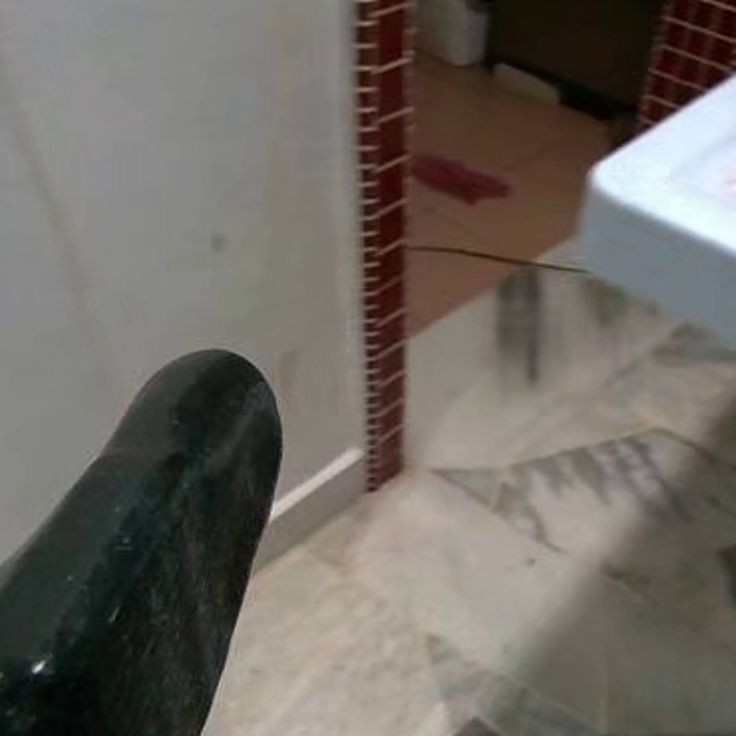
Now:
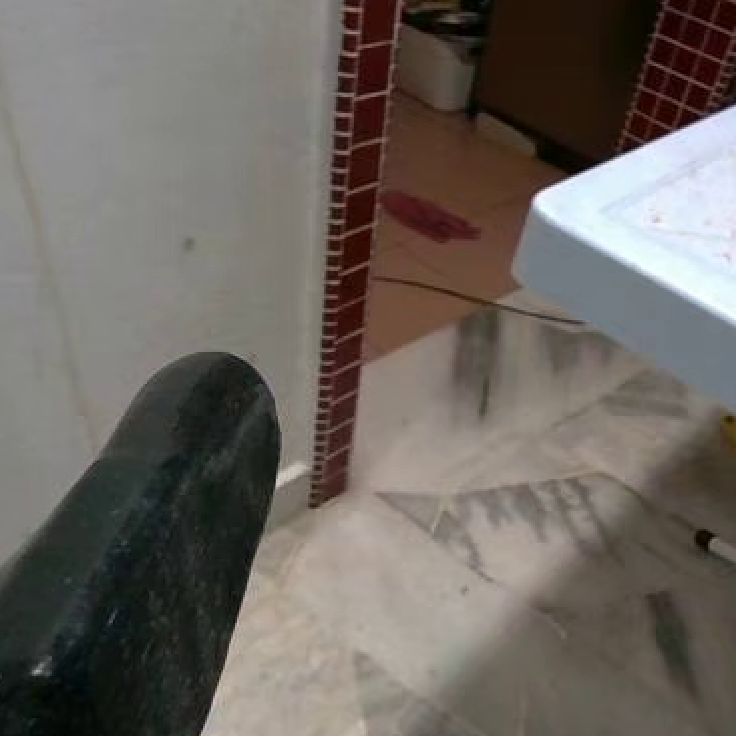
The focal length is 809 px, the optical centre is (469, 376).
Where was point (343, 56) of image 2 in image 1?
[359, 27]
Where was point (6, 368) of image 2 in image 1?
[52, 390]
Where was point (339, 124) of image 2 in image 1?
[361, 99]
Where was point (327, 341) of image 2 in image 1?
[369, 324]
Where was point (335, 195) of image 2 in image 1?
[364, 175]
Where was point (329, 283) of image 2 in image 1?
[367, 265]
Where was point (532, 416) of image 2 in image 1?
[582, 376]
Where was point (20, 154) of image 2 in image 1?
[39, 170]
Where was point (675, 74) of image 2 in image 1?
[703, 1]
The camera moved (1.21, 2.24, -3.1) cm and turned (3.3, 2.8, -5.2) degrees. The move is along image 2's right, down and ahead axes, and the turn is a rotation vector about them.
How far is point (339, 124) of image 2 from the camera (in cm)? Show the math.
Match in image 1: (361, 99)
Lens distortion: small
Corrected for the turn = (361, 99) rotated by (-3.3, -2.8, 5.2) degrees = (346, 138)
Shift in y = 138 − 124 = 14 px
Pixels from centre = 138 − 376 = -238 px
Depth = (focal length × move down − pixels from centre × move ahead) ÷ shift = (809 × 2.24 − (-238) × (-3.1)) ÷ 14 = (1812.16 − 737.8) ÷ 14 = 1074.36 ÷ 14 = 76.7 cm
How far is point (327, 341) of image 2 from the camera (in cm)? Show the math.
Match in image 1: (369, 324)
Lens distortion: small
Corrected for the turn = (369, 324) rotated by (-3.3, -2.8, 5.2) degrees = (332, 360)
Shift in y = 360 − 341 = 19 px
Pixels from centre = 360 − 376 = -16 px
Depth = (focal length × move down − pixels from centre × move ahead) ÷ shift = (809 × 2.24 − (-16) × (-3.1)) ÷ 19 = (1812.16 − 49.6) ÷ 19 = 1762.56 ÷ 19 = 92.8 cm
